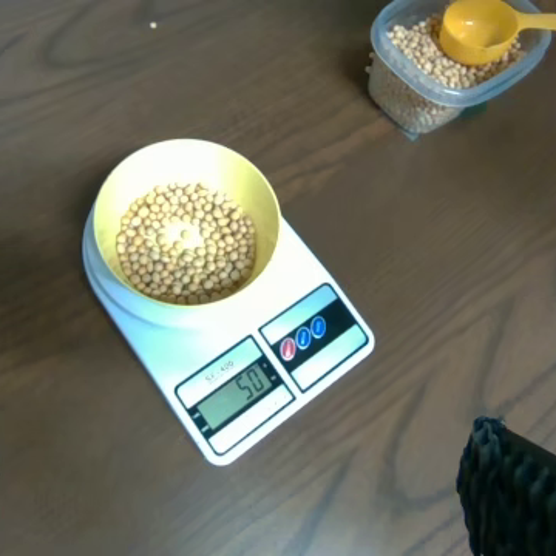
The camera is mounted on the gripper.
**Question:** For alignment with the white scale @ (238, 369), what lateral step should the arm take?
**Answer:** Relative to the jaws, the side-to-side position of the white scale is 0.005 metres right.

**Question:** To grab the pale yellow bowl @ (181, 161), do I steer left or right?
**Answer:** From the hand's current position, the pale yellow bowl is to the left.

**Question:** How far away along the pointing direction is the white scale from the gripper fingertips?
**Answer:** Along where the gripper points, the separation between its tips and the white scale is 0.216 metres.

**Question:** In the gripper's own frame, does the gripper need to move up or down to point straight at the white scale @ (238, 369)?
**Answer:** To aim directly at the white scale @ (238, 369), the end effector must shift, in its own frame, down.

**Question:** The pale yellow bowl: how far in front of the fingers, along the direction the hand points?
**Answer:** The pale yellow bowl lies ahead of the gripper tips, along the gripper axis, by 0.281 metres.

